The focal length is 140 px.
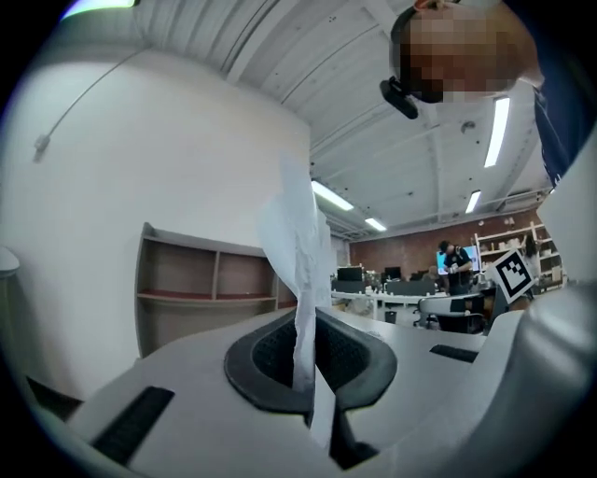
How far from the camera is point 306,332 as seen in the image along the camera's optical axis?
90mm

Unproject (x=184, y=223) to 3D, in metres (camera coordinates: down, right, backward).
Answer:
(-0.075, -0.567, -0.559)

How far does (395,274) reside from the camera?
4.509 metres

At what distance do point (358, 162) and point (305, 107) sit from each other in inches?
49.24

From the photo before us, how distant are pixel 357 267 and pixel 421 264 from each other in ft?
10.514

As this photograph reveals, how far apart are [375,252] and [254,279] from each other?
219.22 inches

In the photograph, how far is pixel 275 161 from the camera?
3.326 feet

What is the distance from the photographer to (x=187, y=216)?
1.873 ft

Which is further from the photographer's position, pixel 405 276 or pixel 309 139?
pixel 405 276

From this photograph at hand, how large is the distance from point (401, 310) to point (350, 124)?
4798 mm

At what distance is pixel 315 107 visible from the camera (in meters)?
1.263

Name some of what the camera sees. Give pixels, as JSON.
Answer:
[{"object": "paper", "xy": [298, 234]}]

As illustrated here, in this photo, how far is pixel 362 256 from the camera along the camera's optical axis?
18.370ft

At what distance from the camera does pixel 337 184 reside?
8.978 ft

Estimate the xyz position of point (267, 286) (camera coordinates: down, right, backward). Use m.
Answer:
(0.275, -0.206, -0.788)

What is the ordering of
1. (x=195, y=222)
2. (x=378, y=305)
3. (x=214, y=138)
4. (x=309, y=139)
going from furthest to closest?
(x=378, y=305), (x=309, y=139), (x=214, y=138), (x=195, y=222)

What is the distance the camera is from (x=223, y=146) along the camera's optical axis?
0.731 m

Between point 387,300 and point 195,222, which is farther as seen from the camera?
point 387,300
